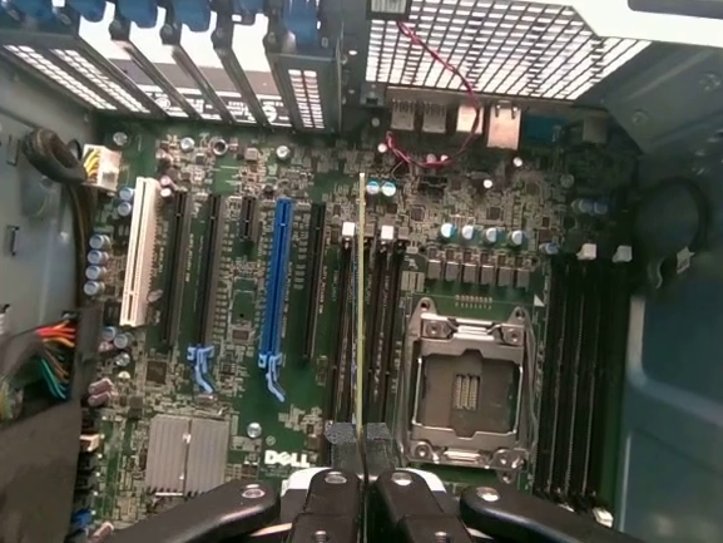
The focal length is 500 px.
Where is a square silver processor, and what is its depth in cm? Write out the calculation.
Position in the image: (465, 399)
Endpoints: (459, 464), (475, 320)
Size in pixels = √((475 - 459)² + (464 - 320)²) = 145 px
True size ≈ 8.3 cm
Distance from the camera = focal length × true size / size in pixels = 500 × 8.3 / 145 = 28.6 cm
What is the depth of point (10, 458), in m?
0.212
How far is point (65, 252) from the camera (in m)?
0.287
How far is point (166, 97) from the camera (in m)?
0.261
